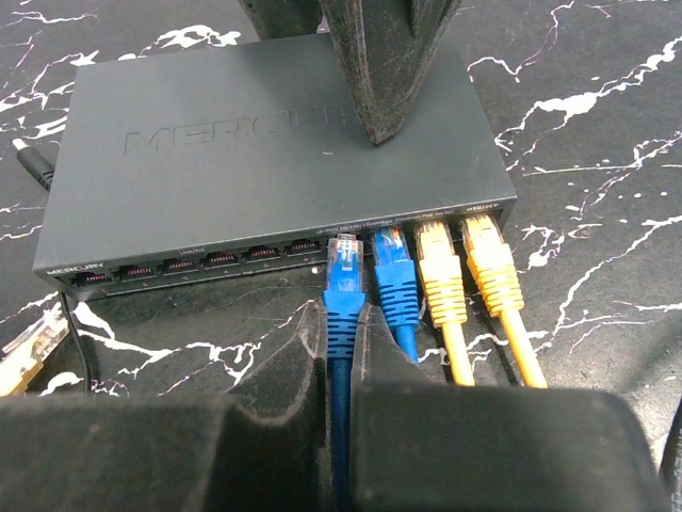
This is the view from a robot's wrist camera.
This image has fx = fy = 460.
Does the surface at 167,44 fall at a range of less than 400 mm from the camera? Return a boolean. True
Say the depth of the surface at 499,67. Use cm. About 21.6 cm.
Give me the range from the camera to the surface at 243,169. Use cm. Roughly 16.5 cm from the viewpoint.
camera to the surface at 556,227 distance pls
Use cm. It's roughly 17.1 cm from the lens.
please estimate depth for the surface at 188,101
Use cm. Around 18.4 cm.
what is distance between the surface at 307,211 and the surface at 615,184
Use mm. Straight line: 125 mm.
